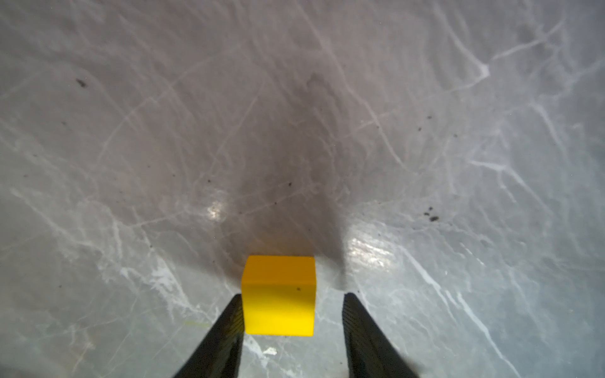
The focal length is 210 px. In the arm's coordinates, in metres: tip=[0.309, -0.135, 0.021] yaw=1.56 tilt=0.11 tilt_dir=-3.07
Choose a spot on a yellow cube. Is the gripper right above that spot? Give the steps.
Yellow cube: pixel (278, 278)
Spot straight below the gripper: (293, 307)
Gap right in the picture ≈ -0.005 m
Gap up in the picture ≈ 0.018 m
Picture right, in the arm's axes = (cos(yaw), sin(yaw)) = (cos(1.56), sin(1.56)) = (0.011, 1.000)
Picture up, in the arm's axes = (-sin(yaw), cos(yaw)) = (-1.000, 0.011)
Move = gap right × picture right + gap up × picture up = -0.005 × (0.011, 1.000) + 0.018 × (-1.000, 0.011) = (-0.018, -0.005) m
Target = tip + move = (0.309, -0.135) + (-0.018, -0.005) = (0.291, -0.140) m
Length of the move = √((-0.018)² + (-0.005)²) = 0.019 m
Lined up (within 0.02 m)? 0.019 < 0.02, so yes
